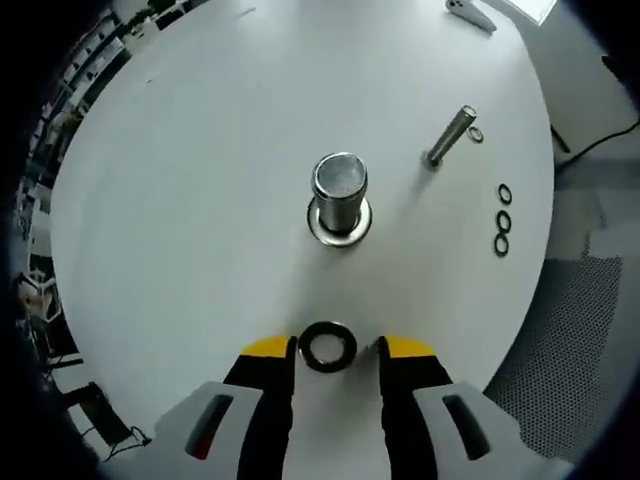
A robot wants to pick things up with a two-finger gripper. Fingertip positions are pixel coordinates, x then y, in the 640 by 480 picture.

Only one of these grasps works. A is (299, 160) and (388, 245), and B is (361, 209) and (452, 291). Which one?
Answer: A

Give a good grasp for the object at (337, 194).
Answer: [[306, 163], [375, 246]]

